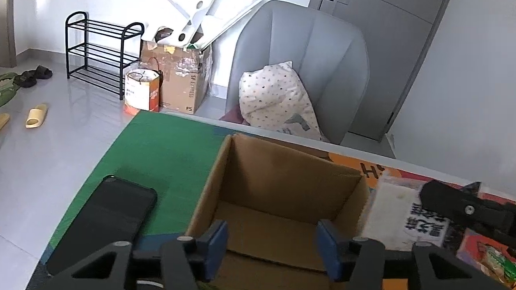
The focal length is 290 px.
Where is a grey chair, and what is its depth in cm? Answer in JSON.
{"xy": [303, 60], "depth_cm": 100.1}
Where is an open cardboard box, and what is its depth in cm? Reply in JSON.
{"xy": [288, 203], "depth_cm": 33.7}
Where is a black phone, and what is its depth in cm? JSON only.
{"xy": [109, 219], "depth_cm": 27.8}
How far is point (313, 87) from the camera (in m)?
1.021
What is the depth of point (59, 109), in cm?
148.8
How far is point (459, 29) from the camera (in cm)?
136.3
